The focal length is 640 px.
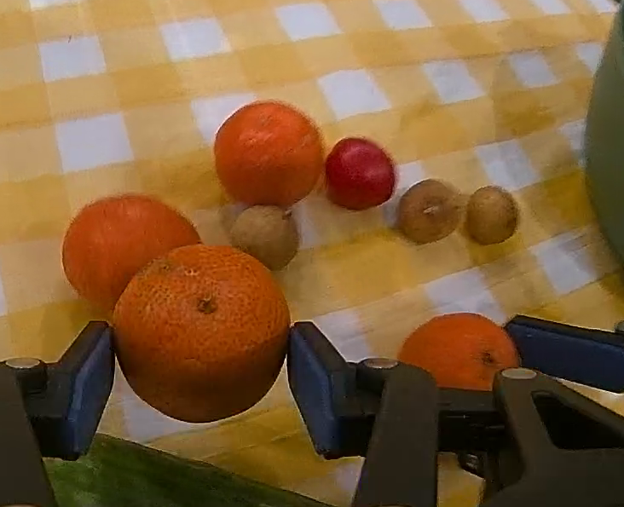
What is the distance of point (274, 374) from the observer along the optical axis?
149 mm

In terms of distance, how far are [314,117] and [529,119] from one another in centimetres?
12.5

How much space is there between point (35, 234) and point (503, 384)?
0.20 m

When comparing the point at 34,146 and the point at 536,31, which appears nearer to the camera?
the point at 34,146

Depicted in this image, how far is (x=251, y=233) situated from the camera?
9.29 inches

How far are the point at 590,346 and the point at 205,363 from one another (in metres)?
0.13

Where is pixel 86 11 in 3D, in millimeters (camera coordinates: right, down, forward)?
(-116, -126, 300)

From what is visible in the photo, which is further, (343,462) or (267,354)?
(343,462)

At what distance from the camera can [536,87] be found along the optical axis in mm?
346

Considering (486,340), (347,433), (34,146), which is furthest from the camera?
(34,146)

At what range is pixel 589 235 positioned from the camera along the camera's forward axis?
0.980 ft

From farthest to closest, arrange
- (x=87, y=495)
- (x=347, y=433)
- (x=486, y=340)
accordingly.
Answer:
1. (x=486, y=340)
2. (x=87, y=495)
3. (x=347, y=433)

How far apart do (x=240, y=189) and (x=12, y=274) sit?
95 mm

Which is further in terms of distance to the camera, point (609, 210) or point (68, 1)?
point (68, 1)

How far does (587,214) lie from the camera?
0.30 meters

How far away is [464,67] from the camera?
1.110ft

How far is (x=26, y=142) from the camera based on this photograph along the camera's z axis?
252mm

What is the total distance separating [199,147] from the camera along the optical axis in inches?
10.69

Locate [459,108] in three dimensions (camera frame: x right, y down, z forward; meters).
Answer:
(0.079, -0.073, 0.320)

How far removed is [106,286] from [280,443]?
0.269 ft

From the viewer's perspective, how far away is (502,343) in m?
0.21

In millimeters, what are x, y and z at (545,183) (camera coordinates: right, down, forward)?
(120, -33, 308)

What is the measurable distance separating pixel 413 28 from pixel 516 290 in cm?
16.5
